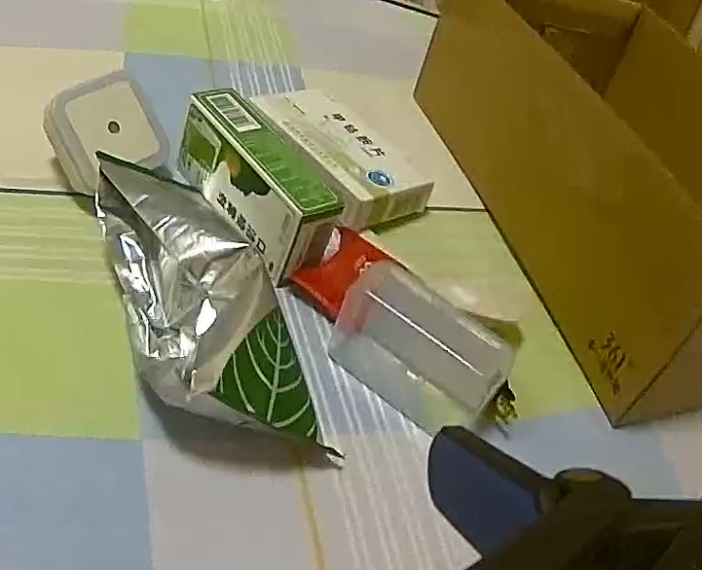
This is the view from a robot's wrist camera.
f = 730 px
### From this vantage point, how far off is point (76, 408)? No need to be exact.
about 31 cm

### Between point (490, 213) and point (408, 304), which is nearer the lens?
point (408, 304)

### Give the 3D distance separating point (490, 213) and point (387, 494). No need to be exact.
about 26 cm

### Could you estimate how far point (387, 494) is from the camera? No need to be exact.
about 33 cm

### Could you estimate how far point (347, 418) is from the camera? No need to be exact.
about 36 cm

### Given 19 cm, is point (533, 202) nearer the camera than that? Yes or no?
no

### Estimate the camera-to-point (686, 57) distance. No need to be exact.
about 57 cm

